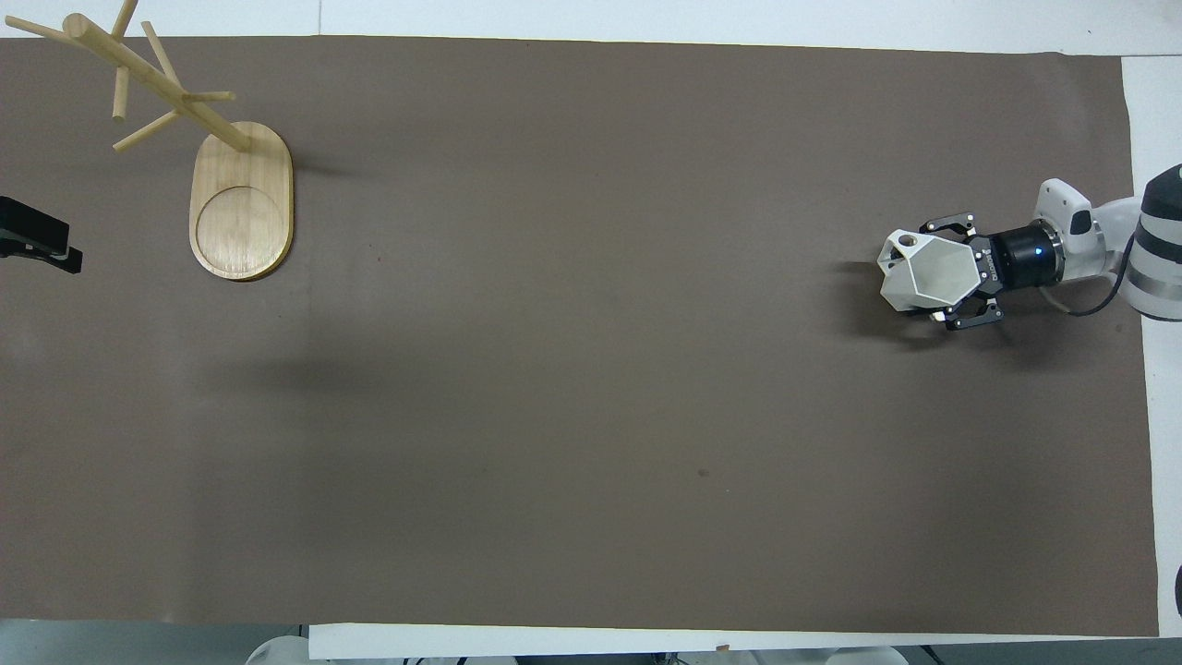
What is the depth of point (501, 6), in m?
0.891
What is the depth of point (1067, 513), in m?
0.839
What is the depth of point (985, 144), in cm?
88.0
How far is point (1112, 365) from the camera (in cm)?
84.9
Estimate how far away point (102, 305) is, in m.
0.853
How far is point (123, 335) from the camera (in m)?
0.849
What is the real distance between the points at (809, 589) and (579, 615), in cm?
30.2
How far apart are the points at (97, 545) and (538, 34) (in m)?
0.902
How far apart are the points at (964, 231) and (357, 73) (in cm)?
83.7
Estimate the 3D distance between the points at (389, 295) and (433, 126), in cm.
24.5
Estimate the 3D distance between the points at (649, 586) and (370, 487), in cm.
39.2
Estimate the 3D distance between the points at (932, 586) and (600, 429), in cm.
47.8
